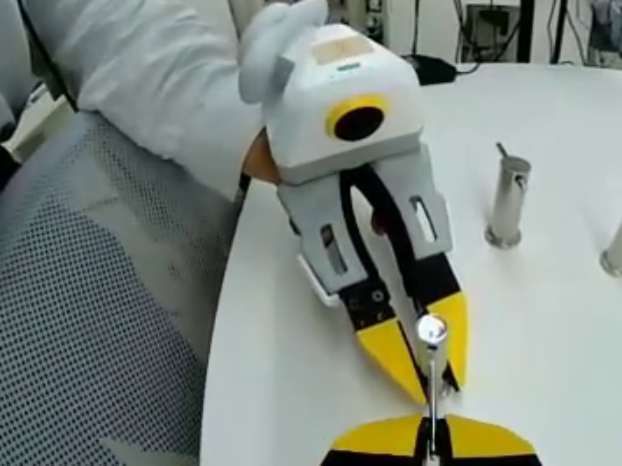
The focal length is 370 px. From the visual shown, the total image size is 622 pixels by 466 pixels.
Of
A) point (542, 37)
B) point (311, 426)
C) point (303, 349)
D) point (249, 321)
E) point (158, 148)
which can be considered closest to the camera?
point (311, 426)

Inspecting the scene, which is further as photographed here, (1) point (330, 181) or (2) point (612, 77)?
(2) point (612, 77)

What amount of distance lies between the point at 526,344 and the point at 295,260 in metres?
0.17

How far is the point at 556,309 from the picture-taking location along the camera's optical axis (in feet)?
0.61

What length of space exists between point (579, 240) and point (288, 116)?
22.0 cm

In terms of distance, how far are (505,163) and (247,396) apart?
207 millimetres

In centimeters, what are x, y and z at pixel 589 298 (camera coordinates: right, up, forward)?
(17.3, -4.1, 18.3)

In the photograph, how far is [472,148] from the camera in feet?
1.07

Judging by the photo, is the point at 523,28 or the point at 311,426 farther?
the point at 523,28

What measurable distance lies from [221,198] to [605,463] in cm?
35.0

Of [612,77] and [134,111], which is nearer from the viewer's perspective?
[134,111]

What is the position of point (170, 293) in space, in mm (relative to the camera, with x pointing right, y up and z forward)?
(-110, -43, 269)

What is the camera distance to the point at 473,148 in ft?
1.07

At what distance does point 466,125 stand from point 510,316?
9.56 inches

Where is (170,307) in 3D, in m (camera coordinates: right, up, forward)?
(-0.109, -0.053, 0.265)

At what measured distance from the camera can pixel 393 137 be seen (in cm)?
16.8

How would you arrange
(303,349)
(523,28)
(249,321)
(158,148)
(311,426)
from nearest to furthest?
(311,426), (303,349), (249,321), (158,148), (523,28)

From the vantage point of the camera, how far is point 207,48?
250mm

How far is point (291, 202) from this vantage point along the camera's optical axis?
19.0 cm

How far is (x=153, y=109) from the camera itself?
0.25 m

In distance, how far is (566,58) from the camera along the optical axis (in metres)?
1.56

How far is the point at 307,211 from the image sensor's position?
18.7cm

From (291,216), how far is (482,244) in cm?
13.9
